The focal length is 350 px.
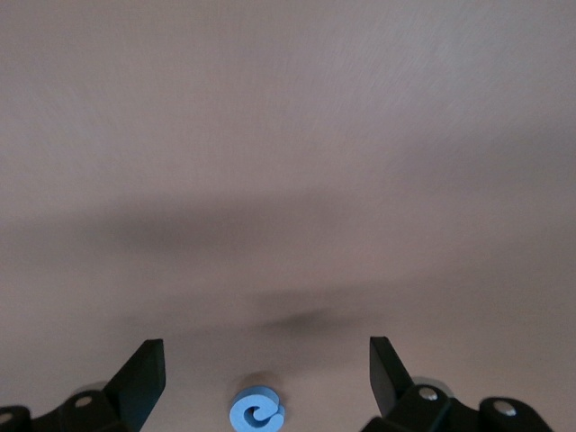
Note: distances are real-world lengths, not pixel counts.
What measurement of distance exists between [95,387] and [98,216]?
10.7 centimetres

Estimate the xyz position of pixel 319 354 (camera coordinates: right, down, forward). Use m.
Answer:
(0.018, 0.081, 0.205)

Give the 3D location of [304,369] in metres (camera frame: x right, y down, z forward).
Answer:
(0.009, 0.091, 0.207)

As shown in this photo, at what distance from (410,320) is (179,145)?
161 mm

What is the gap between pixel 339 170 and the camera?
0.183m

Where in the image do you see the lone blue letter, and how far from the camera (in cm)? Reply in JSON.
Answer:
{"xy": [257, 414], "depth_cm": 20.6}

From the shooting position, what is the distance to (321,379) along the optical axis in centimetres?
20.8

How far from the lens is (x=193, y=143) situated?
0.595 ft

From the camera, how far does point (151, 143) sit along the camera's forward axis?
0.595 ft

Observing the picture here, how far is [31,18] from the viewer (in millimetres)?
170

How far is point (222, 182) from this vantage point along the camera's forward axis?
185mm

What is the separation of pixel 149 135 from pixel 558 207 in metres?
0.221

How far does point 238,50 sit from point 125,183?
0.091 meters

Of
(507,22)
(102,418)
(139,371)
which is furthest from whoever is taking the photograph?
(507,22)

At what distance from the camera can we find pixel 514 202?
186 mm

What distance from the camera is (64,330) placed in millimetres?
204

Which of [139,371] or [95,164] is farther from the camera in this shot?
[95,164]

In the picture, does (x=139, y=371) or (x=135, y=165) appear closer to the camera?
(x=139, y=371)
